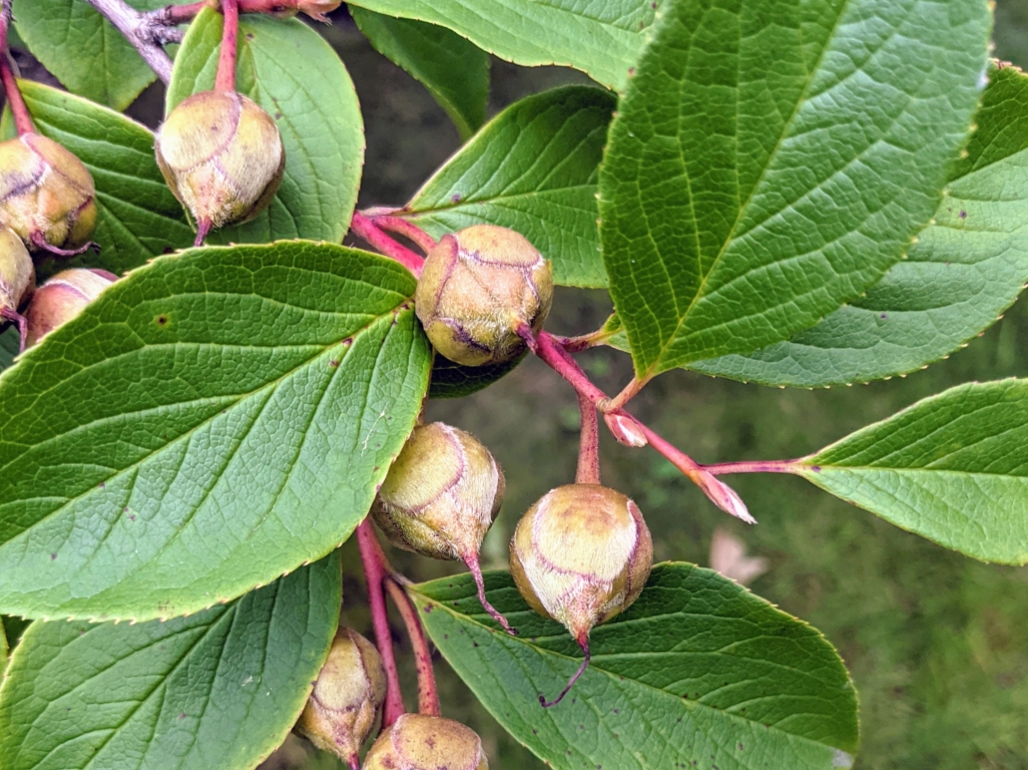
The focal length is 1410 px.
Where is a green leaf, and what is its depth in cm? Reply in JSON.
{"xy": [665, 698], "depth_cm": 21.8}
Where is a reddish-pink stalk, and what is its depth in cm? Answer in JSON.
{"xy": [379, 615], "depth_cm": 21.4}
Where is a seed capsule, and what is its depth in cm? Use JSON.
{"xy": [580, 560], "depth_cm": 17.4}
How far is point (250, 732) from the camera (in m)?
0.21
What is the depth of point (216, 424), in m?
0.17
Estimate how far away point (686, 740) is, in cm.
21.8
